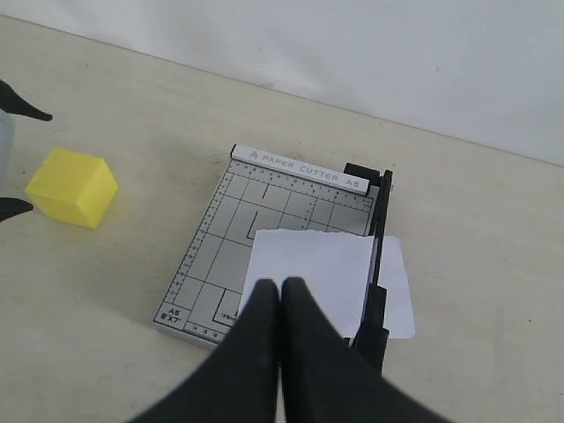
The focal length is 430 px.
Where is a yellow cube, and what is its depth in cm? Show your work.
Location: (73, 187)
Edges: (54, 219), (91, 155)
Apparent span = sqrt((91 - 54)^2 + (219 - 155)^2) = 74 px
Actual span ≈ 8.4 cm
Depth = focal length * actual span / apparent span = 430 * 8.4 / 74 = 48.8 cm
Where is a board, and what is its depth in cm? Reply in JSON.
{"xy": [267, 189], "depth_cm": 49.5}
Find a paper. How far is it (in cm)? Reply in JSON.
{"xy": [331, 260], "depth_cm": 44.9}
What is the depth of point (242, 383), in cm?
7.0
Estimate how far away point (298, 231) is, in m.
0.467
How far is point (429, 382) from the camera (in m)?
0.421
